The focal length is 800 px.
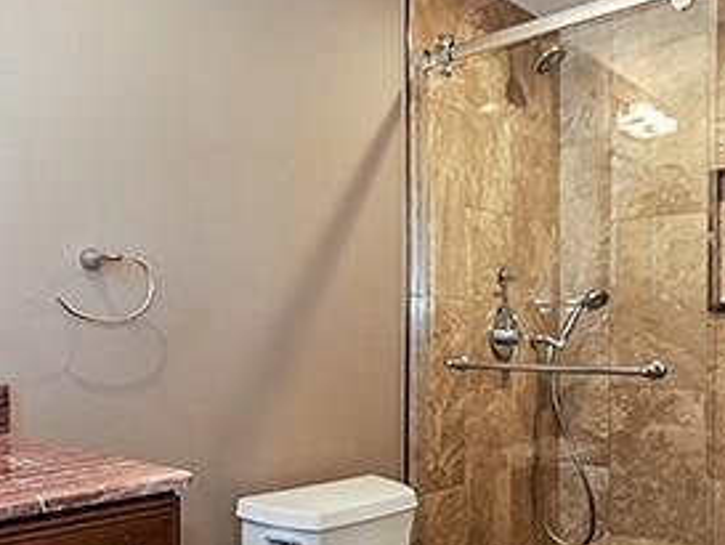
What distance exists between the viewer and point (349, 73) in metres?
2.39

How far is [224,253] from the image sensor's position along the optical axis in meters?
1.97

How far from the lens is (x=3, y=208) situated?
1507 millimetres

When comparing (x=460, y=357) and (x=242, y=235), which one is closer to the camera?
(x=242, y=235)

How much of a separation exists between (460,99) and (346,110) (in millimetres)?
518

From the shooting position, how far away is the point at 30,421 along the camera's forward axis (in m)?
1.53

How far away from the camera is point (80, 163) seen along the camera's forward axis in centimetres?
165

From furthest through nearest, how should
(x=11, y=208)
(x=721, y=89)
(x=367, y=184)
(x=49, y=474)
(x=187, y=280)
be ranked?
1. (x=721, y=89)
2. (x=367, y=184)
3. (x=187, y=280)
4. (x=11, y=208)
5. (x=49, y=474)

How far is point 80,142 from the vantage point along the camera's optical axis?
1657 mm

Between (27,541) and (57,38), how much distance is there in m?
1.10

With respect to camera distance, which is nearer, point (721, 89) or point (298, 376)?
point (298, 376)

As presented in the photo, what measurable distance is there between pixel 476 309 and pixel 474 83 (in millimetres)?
739

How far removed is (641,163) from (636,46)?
1.29 ft

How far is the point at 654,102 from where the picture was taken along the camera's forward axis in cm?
304

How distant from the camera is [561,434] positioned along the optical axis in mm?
3053

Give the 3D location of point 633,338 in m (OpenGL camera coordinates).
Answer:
(0.92, -0.24, -2.99)

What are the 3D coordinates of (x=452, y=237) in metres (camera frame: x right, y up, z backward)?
(0.28, 0.11, -2.69)

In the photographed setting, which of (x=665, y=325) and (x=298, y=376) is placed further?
(x=665, y=325)

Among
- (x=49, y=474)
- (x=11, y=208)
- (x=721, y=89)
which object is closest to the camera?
(x=49, y=474)

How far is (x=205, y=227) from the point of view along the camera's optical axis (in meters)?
1.92

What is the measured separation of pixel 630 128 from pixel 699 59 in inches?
11.3

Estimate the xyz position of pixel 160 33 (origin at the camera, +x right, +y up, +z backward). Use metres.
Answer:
(-0.47, 0.55, -1.85)

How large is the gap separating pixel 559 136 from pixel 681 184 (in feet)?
1.47
